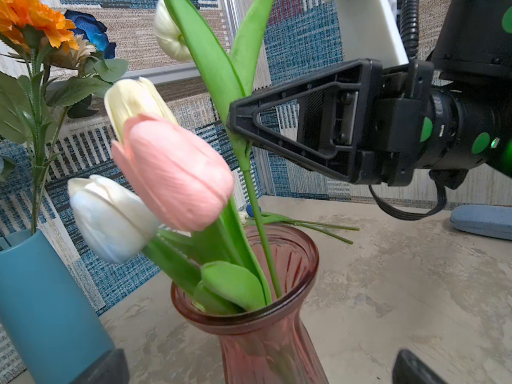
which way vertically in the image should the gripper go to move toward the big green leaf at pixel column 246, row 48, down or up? up
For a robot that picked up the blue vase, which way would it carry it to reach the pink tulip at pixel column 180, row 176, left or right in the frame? right
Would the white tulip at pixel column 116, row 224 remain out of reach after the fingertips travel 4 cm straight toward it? yes
